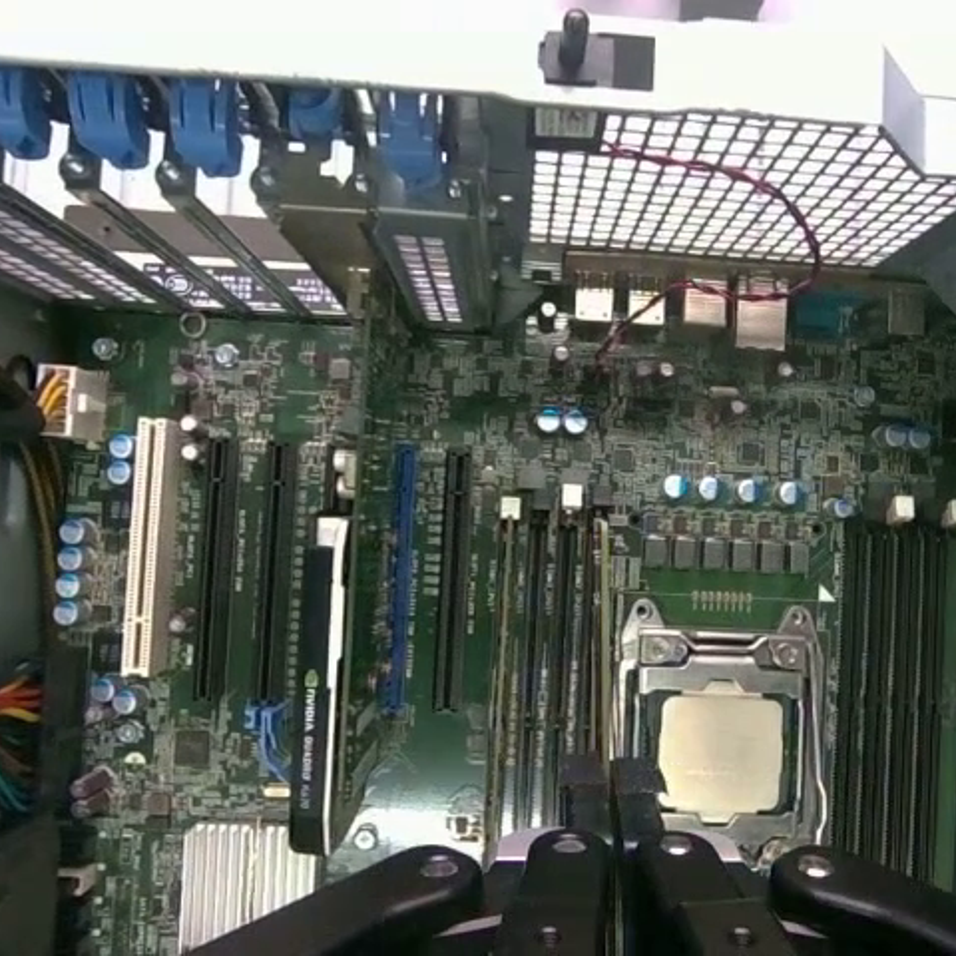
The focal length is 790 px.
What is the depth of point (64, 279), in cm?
23.9
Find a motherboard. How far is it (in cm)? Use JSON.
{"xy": [389, 568], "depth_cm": 24.9}
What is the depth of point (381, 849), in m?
0.272
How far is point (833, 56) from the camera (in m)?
0.135
